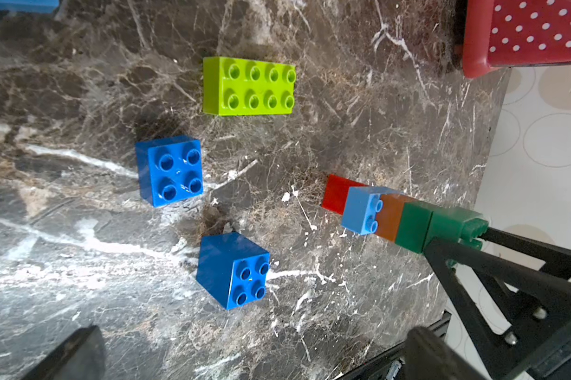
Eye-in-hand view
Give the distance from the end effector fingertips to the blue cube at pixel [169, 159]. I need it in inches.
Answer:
4.0 in
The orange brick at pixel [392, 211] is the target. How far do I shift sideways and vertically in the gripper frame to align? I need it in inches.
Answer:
right 4.3 in, then down 1.9 in
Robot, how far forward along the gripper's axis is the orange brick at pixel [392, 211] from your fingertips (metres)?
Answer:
0.136 m
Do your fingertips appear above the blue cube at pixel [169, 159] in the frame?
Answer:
no
